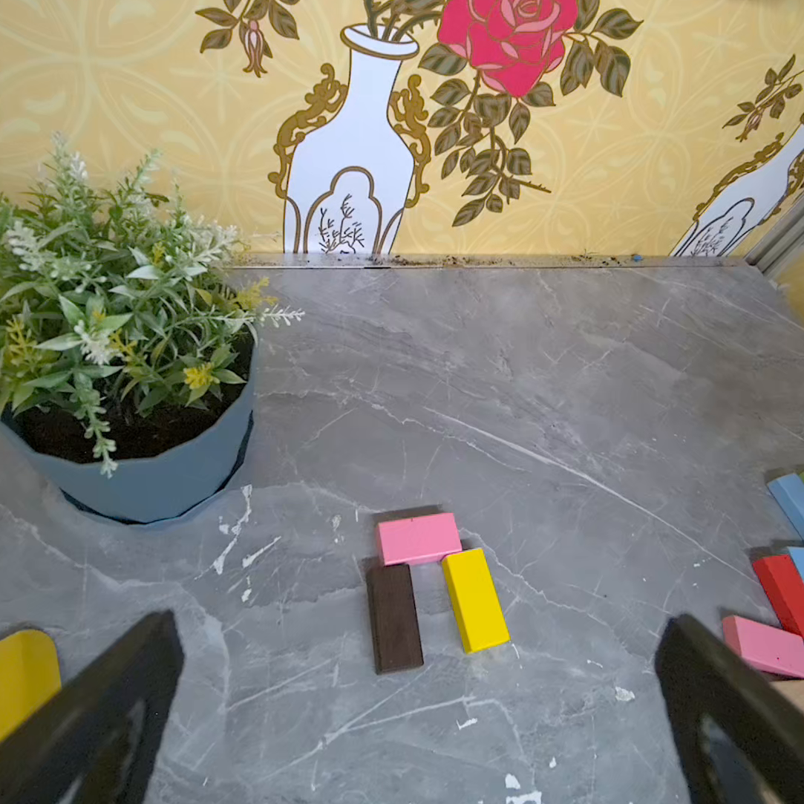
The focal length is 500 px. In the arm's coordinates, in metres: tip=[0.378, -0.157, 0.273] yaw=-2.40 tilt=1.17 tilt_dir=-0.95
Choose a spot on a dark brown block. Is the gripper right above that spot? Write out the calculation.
Dark brown block: pixel (389, 579)
Spot straight below the gripper: (298, 742)
Error right in the image ~ 0.050 m
Error up in the image ~ 0.086 m
Image right, in the arm's axes = (cos(yaw), sin(yaw)) = (cos(-2.40), sin(-2.40)) = (-0.737, -0.675)
Image up, in the arm's axes = (-sin(yaw), cos(yaw)) = (0.675, -0.737)
Move = error right * image right + error up * image up = 0.050 * (-0.737, -0.675) + 0.086 * (0.675, -0.737) = (0.021, -0.097) m
Goal = tip + move = (0.378, -0.157) + (0.021, -0.097) = (0.399, -0.254) m
Length of the move = sqrt(0.021**2 + (-0.097)**2) = 0.099 m
Lined up (within 0.02 m)? 0.099 >= 0.02, so no
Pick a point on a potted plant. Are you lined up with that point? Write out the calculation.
Potted plant: pixel (87, 338)
Spot straight below the gripper: (298, 742)
Error right in the image ~ -0.108 m
Error up in the image ~ 0.104 m
Image right, in the arm's axes = (cos(yaw), sin(yaw)) = (cos(-2.40), sin(-2.40)) = (-0.737, -0.675)
Image up, in the arm's axes = (-sin(yaw), cos(yaw)) = (0.675, -0.737)
Move = error right * image right + error up * image up = -0.108 * (-0.737, -0.675) + 0.104 * (0.675, -0.737) = (0.150, -0.004) m
Goal = tip + move = (0.378, -0.157) + (0.150, -0.004) = (0.528, -0.161) m
Length of the move = sqrt(0.150**2 + (-0.004)**2) = 0.150 m
Lined up (within 0.02 m)? 0.150 >= 0.02, so no
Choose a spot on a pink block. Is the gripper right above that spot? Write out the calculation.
Pink block: pixel (770, 649)
Spot straight below the gripper: (298, 742)
Error right in the image ~ 0.349 m
Error up in the image ~ 0.056 m
Image right, in the arm's axes = (cos(yaw), sin(yaw)) = (cos(-2.40), sin(-2.40)) = (-0.737, -0.675)
Image up, in the arm's axes = (-sin(yaw), cos(yaw)) = (0.675, -0.737)
Move = error right * image right + error up * image up = 0.349 * (-0.737, -0.675) + 0.056 * (0.675, -0.737) = (-0.219, -0.277) m
Goal = tip + move = (0.378, -0.157) + (-0.219, -0.277) = (0.159, -0.434) m
Length of the move = sqrt((-0.219)**2 + (-0.277)**2) = 0.353 m
Lined up (within 0.02 m)? 0.353 >= 0.02, so no
